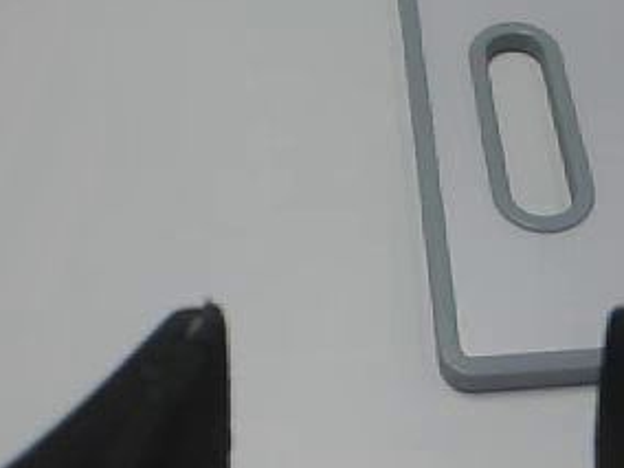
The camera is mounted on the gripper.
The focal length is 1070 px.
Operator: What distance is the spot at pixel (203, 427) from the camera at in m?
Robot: 0.109 metres.
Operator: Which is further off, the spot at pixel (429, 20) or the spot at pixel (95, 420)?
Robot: The spot at pixel (429, 20) lies farther out.
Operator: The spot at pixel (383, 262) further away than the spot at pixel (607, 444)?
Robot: yes
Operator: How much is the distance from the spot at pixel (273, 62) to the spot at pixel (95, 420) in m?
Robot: Straight line: 0.388 metres.
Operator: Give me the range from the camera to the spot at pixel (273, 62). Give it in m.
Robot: Looks like 0.473 metres.
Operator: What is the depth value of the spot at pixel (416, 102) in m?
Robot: Approximately 0.446 metres.
